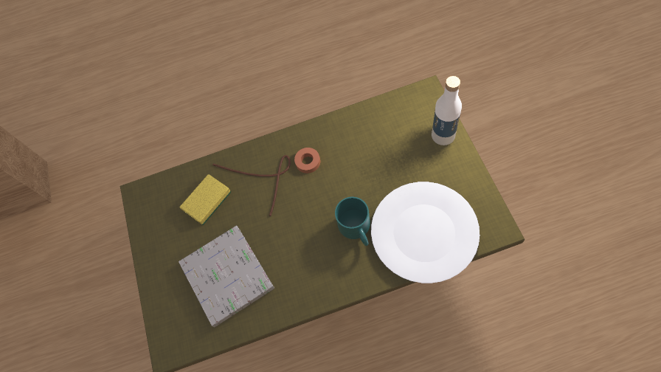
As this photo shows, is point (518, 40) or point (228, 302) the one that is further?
point (518, 40)

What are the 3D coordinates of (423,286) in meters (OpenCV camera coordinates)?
(0.333, 0.359, 1.852)

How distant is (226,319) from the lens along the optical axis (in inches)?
47.24

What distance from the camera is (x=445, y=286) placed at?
1844 mm

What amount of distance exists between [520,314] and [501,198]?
2.323 ft

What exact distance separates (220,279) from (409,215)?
0.473m

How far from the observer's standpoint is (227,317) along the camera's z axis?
119.0cm

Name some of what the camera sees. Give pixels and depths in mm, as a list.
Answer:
- plate (425, 232): 1233 mm
- box (226, 276): 1222 mm
- sponge (205, 199): 1306 mm

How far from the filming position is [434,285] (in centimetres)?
185.0

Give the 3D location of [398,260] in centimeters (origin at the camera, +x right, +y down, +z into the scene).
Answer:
(15.8, 17.4, 120.3)

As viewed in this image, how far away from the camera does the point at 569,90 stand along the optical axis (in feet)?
6.953

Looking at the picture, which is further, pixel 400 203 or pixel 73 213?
pixel 73 213

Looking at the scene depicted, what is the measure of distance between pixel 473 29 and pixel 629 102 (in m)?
0.702

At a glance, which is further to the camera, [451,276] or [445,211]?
[445,211]

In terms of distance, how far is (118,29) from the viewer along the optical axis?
252.4 centimetres

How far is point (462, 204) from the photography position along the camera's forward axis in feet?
4.061

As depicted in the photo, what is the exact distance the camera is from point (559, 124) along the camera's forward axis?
206.1 cm

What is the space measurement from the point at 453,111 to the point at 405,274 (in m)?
0.388
